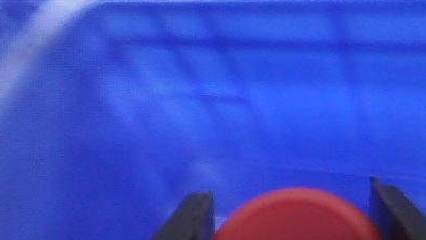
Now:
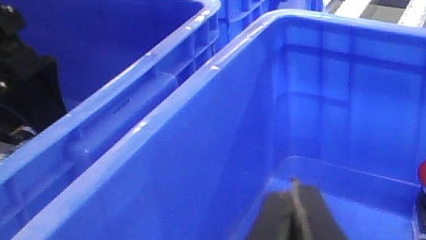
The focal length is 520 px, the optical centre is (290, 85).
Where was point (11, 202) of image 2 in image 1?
out of view
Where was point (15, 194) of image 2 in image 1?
out of view
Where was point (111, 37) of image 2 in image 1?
out of view
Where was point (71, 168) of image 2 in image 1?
out of view
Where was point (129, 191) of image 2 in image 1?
out of view
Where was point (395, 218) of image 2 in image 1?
out of view
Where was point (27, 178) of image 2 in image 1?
out of view
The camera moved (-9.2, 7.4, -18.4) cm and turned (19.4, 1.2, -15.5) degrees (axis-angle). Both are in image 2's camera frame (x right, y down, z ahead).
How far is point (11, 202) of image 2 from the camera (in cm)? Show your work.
Same point in image 1: out of view, so can't triangulate
Depth ~ 26.9 cm
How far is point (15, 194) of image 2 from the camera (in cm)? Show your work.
Same point in image 1: out of view, so can't triangulate
Depth ~ 27.0 cm
